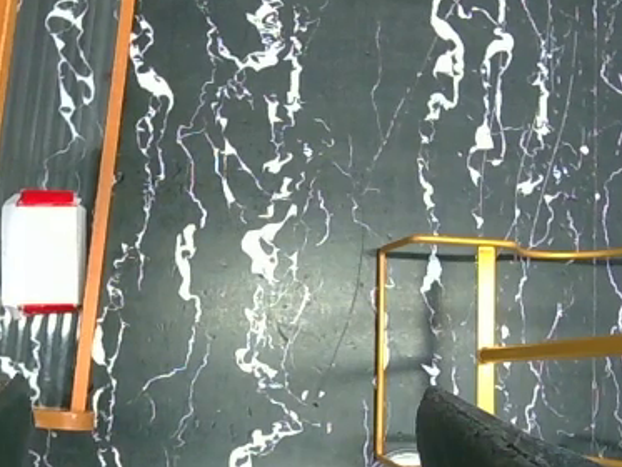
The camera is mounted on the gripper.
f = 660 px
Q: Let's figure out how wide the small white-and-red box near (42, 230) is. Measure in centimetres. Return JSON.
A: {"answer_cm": 5.4}
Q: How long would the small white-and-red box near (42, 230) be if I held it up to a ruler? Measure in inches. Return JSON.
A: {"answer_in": 3.2}
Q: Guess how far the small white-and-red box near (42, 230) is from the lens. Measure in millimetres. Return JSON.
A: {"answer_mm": 425}
